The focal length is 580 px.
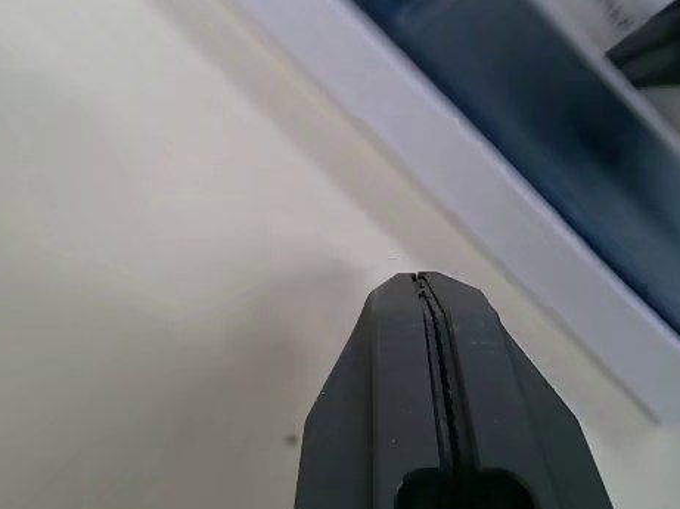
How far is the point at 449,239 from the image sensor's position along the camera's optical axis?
5.80 inches

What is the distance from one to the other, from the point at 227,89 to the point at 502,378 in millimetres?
101

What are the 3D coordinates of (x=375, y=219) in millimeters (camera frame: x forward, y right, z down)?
(141, 9, -9)

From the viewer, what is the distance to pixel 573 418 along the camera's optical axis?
67 millimetres

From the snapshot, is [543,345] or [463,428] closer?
[463,428]

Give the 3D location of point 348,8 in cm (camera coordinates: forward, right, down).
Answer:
(13.1, 0.2, -5.7)

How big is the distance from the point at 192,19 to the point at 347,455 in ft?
0.393

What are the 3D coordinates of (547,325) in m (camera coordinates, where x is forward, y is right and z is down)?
(0.149, 0.054, 0.018)

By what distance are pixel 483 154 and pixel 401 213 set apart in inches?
0.99

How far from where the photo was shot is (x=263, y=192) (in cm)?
13.2

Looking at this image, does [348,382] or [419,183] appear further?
[419,183]

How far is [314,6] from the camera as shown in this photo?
0.442 feet

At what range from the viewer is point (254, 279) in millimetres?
121

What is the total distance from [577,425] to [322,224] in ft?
0.263

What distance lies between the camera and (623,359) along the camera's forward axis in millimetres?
147

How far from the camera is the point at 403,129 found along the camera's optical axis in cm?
14.0

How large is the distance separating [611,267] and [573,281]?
1.0cm

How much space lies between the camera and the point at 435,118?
0.435 feet

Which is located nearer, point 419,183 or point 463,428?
point 463,428

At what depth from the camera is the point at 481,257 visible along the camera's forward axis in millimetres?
149

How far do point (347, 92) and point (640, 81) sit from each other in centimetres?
13.7
